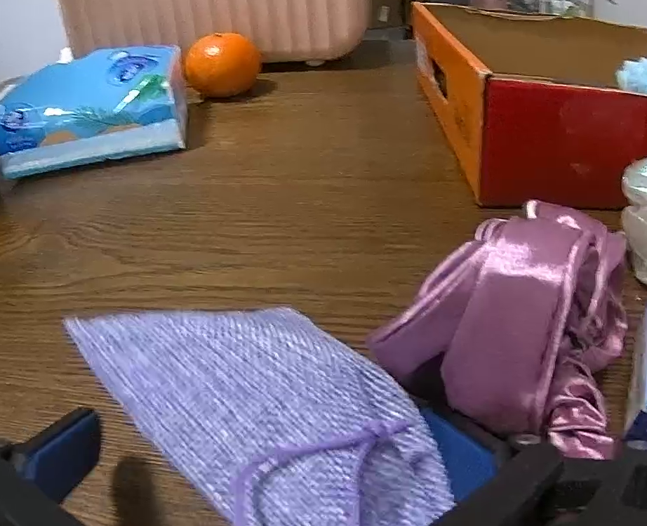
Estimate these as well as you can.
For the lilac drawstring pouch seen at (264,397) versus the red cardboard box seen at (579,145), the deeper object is the red cardboard box.
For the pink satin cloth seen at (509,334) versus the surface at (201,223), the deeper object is the surface at (201,223).
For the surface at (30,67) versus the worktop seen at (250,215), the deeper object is the surface at (30,67).
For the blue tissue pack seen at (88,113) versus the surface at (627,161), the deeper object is the blue tissue pack seen at (88,113).
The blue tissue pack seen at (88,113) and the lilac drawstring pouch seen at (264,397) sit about 26.3cm from each other.
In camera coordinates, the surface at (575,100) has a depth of 22.4cm.
